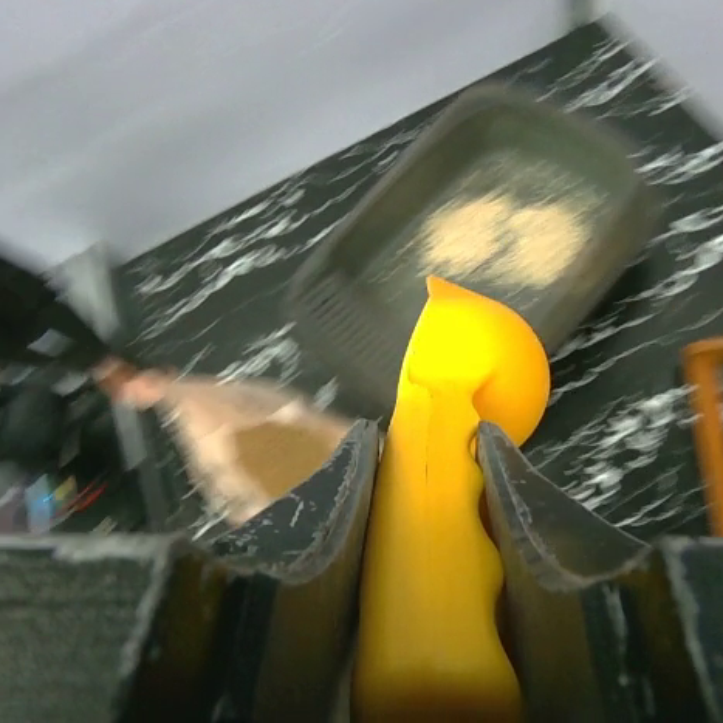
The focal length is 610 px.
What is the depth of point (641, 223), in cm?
55.8
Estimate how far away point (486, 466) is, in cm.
11.2
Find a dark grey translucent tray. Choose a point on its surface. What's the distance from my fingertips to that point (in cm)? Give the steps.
Where the fingertips would meet: pixel (432, 437), depth: about 14.9 cm
Dark grey translucent tray: pixel (511, 149), depth: about 69.7 cm
Ahead = object depth - fingertip depth = 69.7 - 14.9 = 54.8 cm
Right of the fingertips: about 8.5 cm
Down from the fingertips: about -26.0 cm
Total distance = sqrt(ahead^2 + right^2 + down^2) = sqrt(54.8^2 + 8.5^2 + (-26.0)^2) = 61.2 cm
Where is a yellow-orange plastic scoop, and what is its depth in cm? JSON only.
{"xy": [431, 661], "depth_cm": 7.8}
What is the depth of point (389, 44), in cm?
75.0
